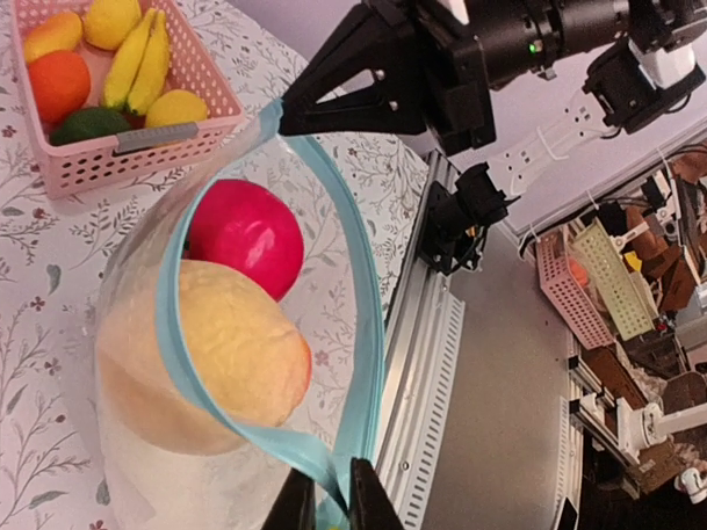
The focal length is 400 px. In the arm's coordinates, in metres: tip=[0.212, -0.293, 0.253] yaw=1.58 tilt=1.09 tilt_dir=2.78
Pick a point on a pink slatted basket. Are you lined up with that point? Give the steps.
Pink slatted basket: pixel (86, 165)
Spot straight below the gripper: (157, 466)
Gap right in the image: about -0.123 m
Gap up in the image: about 0.225 m
Image right, in the arm's axes = (cos(yaw), sin(yaw)) = (cos(1.58), sin(1.58)) = (-0.009, 1.000)
Image up, in the arm's axes = (-sin(yaw), cos(yaw)) = (-1.000, -0.009)
Move = gap right * image right + gap up * image up = -0.123 * (-0.009, 1.000) + 0.225 * (-1.000, -0.009) = (-0.224, -0.125) m
New position = tip + move = (0.212, -0.293) + (-0.224, -0.125) = (-0.012, -0.418) m
Distance to move = sqrt((-0.224)^2 + (-0.125)^2) = 0.257 m
Lined up (within 0.02 m)? 0.257 >= 0.02, so no
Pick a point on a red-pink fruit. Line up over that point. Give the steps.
Red-pink fruit: pixel (236, 213)
Spot straight below the gripper: (157, 466)
Gap right in the image: about -0.009 m (as if seen from straight overhead; perspective puts the point's pixel right of the landing spot)
Gap up in the image: about 0.138 m
Image right, in the arm's axes = (cos(yaw), sin(yaw)) = (cos(1.58), sin(1.58)) = (-0.009, 1.000)
Image up, in the arm's axes = (-sin(yaw), cos(yaw)) = (-1.000, -0.009)
Move = gap right * image right + gap up * image up = -0.009 * (-0.009, 1.000) + 0.138 * (-1.000, -0.009) = (-0.138, -0.010) m
New position = tip + move = (0.212, -0.293) + (-0.138, -0.010) = (0.074, -0.303) m
Distance to move = sqrt((-0.138)^2 + (-0.010)^2) = 0.138 m
Lined up before moving (within 0.02 m)? 0.138 >= 0.02, so no
